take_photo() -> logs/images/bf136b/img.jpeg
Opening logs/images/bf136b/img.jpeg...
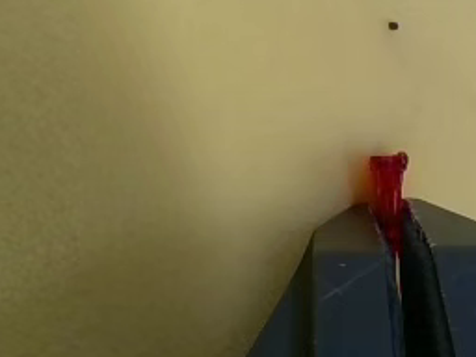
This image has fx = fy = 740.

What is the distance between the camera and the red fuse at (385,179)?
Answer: Roughly 3.8 in.
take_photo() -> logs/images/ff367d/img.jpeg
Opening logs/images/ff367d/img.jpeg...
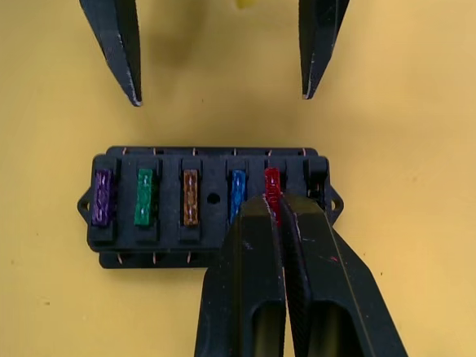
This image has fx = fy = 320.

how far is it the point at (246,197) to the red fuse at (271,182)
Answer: Roughly 0.5 in.
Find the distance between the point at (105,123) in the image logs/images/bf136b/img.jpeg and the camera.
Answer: Roughly 3.0 in.
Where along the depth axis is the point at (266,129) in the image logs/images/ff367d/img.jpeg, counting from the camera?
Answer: Roughly 5.9 in.
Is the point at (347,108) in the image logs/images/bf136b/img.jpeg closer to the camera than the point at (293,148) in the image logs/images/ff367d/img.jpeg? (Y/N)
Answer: Y.
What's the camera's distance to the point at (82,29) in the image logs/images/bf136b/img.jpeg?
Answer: Roughly 3.0 in.
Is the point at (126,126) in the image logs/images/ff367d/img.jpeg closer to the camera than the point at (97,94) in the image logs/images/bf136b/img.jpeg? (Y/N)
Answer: N.
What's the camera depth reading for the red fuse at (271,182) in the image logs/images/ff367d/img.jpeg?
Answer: Roughly 4.3 in.
